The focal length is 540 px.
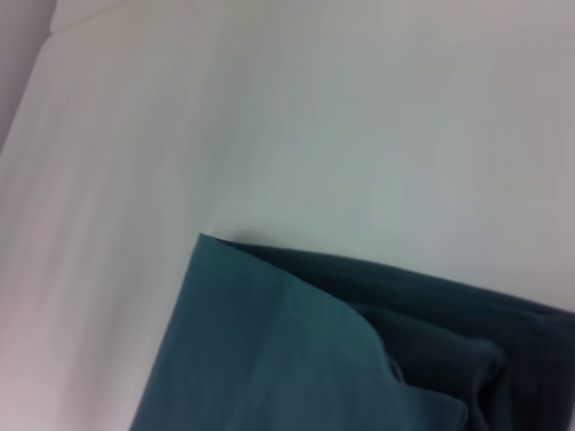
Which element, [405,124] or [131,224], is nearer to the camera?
[405,124]

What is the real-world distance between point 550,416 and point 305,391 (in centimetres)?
12.1

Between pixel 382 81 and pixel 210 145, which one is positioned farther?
pixel 210 145

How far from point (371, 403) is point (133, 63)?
1.565 feet

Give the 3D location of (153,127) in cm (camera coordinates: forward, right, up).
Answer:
(52.6, -13.4, 8.7)

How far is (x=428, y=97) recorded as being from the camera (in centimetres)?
30.9

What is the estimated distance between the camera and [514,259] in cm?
24.8

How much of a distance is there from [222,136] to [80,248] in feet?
0.705

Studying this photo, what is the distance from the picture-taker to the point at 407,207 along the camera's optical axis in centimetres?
29.5

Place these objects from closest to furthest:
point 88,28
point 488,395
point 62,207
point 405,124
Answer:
point 488,395
point 405,124
point 62,207
point 88,28

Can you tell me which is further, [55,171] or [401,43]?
[55,171]

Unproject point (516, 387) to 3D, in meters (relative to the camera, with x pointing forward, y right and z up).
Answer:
(0.232, 0.094, -0.072)

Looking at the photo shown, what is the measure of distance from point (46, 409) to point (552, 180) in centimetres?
45.9

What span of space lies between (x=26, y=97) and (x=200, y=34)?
0.446 meters

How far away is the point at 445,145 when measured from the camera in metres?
0.292

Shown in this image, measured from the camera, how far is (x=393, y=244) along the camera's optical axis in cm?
29.5

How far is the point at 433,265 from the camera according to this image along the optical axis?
0.275 m

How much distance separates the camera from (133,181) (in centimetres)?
52.0

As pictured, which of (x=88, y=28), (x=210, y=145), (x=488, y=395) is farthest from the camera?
(x=88, y=28)

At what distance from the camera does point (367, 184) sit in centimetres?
32.0

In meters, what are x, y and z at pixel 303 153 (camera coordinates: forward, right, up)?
(0.367, 0.007, 0.043)

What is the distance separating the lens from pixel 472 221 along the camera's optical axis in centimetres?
26.8

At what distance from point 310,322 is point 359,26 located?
7.90 inches
